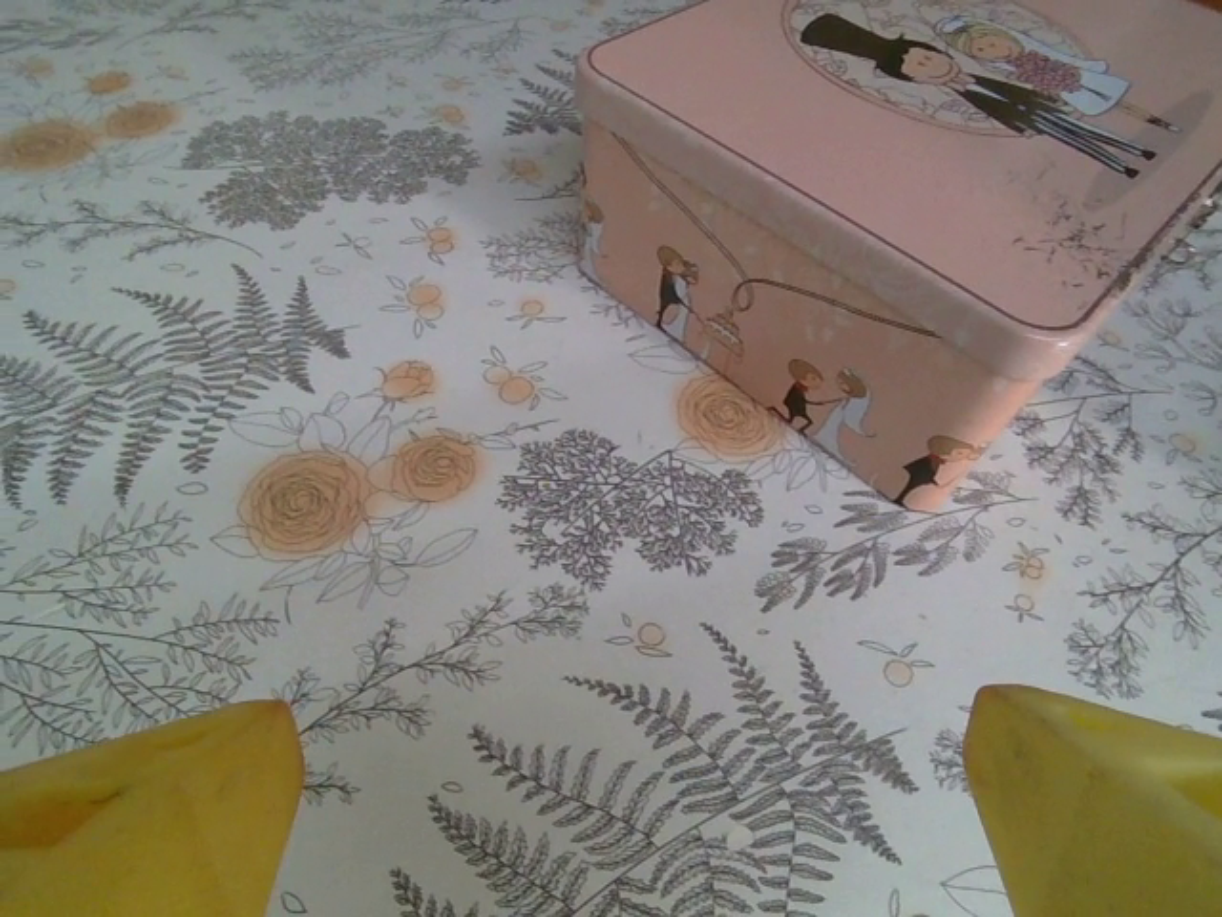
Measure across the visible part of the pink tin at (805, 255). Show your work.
Real size: about 18.9 cm
Opposite edges: (581, 255), (1158, 255)
Size in the image = 1158 - 581 = 577 px
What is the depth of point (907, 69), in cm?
25.4
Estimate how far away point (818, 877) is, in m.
0.18
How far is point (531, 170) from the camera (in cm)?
34.6
